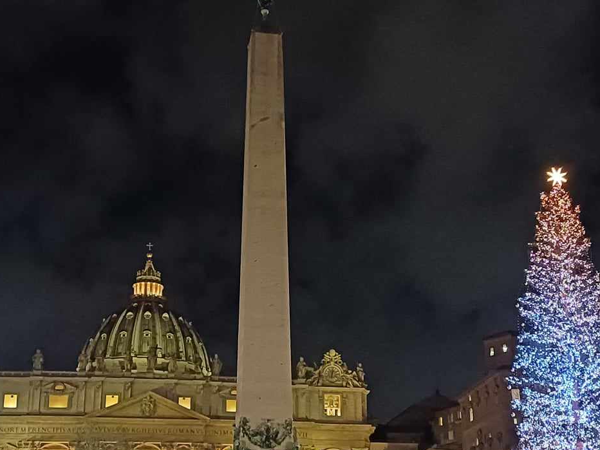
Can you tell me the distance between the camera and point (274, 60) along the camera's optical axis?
80.7 ft

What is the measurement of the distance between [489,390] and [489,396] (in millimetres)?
467

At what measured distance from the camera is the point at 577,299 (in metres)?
24.5

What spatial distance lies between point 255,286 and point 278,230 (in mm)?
1746

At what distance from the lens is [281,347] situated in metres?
21.3

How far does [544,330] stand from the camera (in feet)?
80.3

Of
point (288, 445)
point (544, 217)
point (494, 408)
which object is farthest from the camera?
point (494, 408)

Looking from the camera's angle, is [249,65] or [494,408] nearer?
[249,65]

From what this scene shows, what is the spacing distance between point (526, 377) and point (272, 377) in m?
8.59

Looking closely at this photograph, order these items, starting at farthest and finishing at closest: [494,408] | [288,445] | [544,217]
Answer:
[494,408] → [544,217] → [288,445]

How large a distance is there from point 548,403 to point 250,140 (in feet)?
38.1

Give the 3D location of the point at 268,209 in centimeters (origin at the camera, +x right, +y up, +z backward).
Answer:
(-87, 39, -2272)

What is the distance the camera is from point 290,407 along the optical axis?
72.0 feet

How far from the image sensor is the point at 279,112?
24.1m

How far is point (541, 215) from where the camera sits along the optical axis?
2565cm

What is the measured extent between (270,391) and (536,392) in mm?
9214

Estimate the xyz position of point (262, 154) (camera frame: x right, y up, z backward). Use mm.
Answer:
(-1058, 1927, -23462)

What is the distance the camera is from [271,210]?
74.6 feet

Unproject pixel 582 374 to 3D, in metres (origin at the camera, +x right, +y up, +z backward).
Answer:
(8.36, -4.42, -23.86)

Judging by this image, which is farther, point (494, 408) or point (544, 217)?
point (494, 408)

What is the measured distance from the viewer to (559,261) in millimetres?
24826

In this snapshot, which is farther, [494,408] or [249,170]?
[494,408]

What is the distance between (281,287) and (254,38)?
25.3ft
